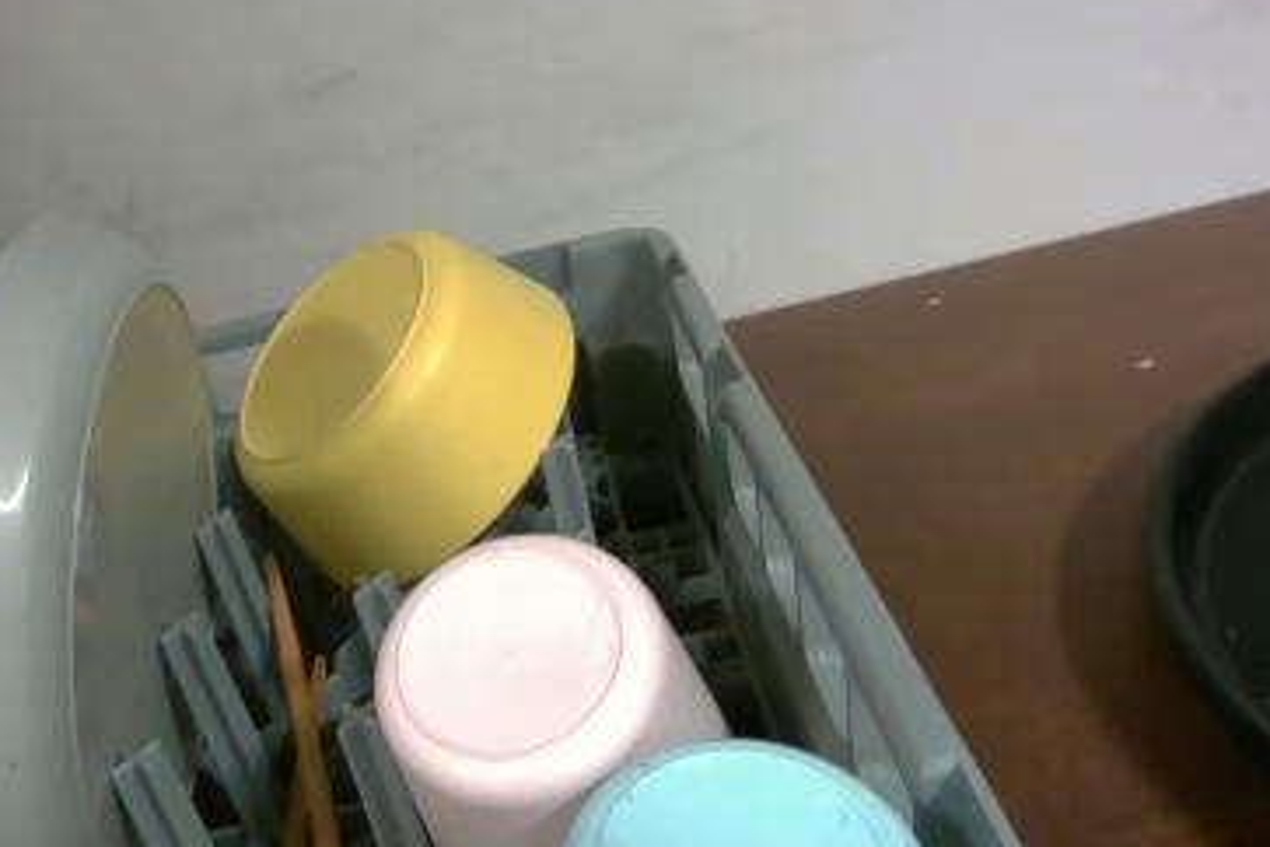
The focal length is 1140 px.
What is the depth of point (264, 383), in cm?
36.4
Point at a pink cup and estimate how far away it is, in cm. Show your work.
Pixel: (544, 687)
Endpoints: (427, 831), (636, 582)
Apparent size = √((636 − 427)² + (831 − 582)²) = 325 px
True size ≈ 6.2 cm
Depth = focal length × true size / apparent size = 1140 × 6.2 / 325 = 21.7 cm
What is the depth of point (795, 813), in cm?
17.7
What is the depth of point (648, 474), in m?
0.46
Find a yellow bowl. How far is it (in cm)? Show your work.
Pixel: (418, 362)
Endpoints: (306, 547), (496, 261)
Apparent size = √((496 − 306)² + (547 − 261)²) = 343 px
True size ≈ 10.3 cm
Depth = focal length × true size / apparent size = 1140 × 10.3 / 343 = 34.2 cm
